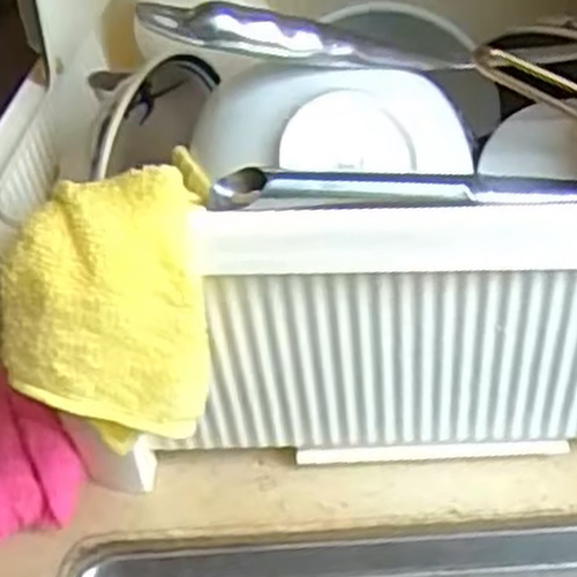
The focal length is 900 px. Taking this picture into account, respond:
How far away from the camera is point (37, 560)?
1.622ft

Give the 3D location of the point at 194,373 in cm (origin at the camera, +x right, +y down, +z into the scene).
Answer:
(-4.0, 3.6, 39.3)

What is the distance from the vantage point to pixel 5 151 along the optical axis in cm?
45.7

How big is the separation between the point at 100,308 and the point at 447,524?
0.223 meters

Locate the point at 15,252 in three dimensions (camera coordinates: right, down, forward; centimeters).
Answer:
(-10.8, -1.5, 37.3)

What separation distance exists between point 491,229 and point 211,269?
118 millimetres

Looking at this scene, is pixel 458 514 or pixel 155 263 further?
pixel 458 514

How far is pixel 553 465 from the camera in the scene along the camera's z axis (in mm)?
484

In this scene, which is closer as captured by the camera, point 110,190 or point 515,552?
point 110,190

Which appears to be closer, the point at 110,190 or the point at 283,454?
the point at 110,190

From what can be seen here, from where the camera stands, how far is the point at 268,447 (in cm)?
49.3

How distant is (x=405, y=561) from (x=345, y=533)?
3.6 cm

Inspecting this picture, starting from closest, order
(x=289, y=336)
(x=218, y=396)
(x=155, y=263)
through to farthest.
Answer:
(x=155, y=263)
(x=289, y=336)
(x=218, y=396)

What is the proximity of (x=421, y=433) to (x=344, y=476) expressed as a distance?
0.171 ft

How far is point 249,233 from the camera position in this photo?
38.9 centimetres

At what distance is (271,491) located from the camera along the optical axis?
497 mm

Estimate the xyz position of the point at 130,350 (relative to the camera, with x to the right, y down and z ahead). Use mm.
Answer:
(-64, 25, 382)

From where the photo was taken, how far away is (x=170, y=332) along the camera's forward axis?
15.01 inches

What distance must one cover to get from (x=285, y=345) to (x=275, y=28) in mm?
146

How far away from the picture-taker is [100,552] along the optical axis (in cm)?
49.6

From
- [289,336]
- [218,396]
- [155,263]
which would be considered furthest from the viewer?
[218,396]

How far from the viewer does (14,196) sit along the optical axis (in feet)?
1.464

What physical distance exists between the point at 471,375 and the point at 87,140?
0.232 meters
